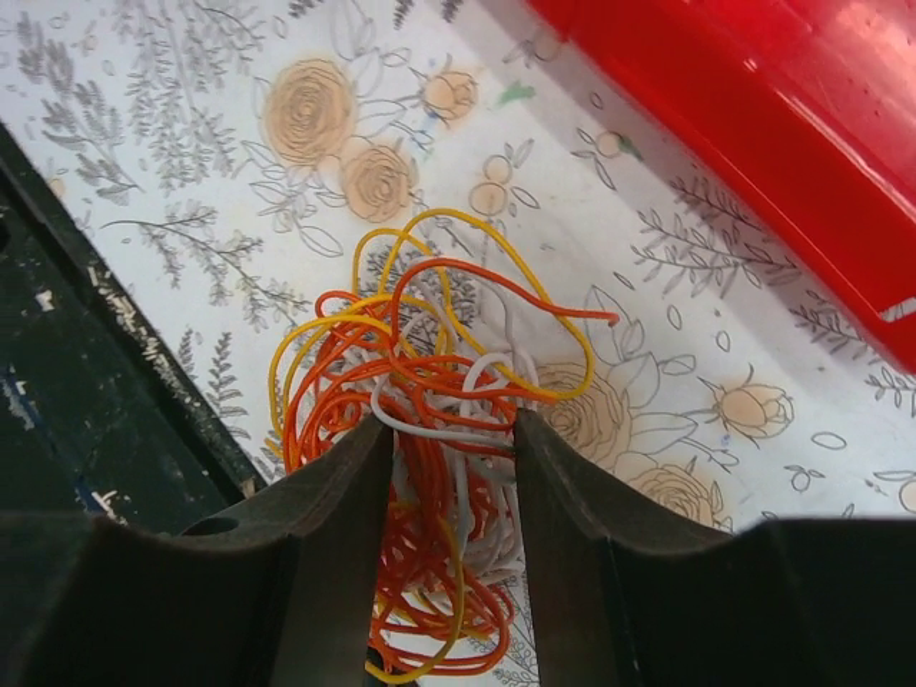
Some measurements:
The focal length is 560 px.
Does the red tray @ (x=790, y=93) lie on the left-hand or right-hand side of the gripper?
right
Forward gap along the gripper's pointing direction between gripper tips and the red tray (inches)? Number only.
1.5
